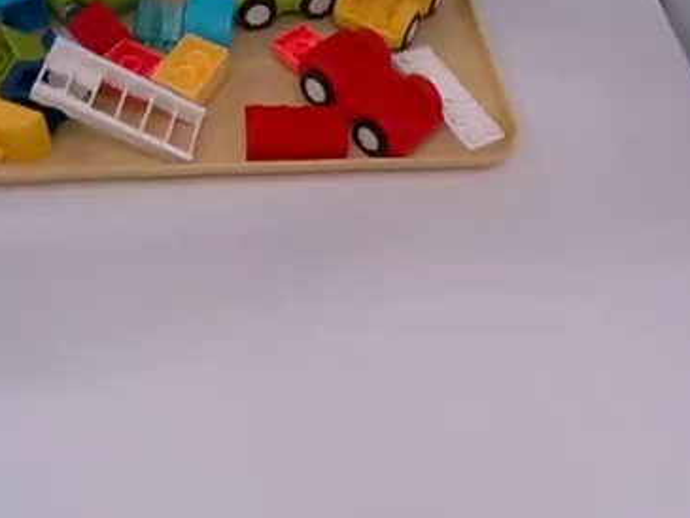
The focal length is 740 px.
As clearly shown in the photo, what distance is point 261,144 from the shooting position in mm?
465

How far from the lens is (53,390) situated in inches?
14.94

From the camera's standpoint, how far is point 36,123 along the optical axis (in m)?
0.43

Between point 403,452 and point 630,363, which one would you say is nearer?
point 403,452

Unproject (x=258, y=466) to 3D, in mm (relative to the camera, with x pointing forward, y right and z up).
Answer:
(372, -44, -105)

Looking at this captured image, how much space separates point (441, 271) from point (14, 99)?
27.5 centimetres

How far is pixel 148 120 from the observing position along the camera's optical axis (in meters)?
0.47

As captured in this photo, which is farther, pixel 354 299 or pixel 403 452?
pixel 354 299

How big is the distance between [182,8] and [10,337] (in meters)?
0.26

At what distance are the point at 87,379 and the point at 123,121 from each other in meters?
0.16

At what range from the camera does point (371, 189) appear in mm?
482

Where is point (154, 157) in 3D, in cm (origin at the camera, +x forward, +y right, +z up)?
(46.3, -11.8, 6.2)

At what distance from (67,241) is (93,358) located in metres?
0.08

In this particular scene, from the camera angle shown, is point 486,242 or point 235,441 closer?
point 235,441

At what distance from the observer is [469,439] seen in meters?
0.40

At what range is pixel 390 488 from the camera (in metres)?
0.37

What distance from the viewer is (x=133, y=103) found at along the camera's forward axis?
1.532ft
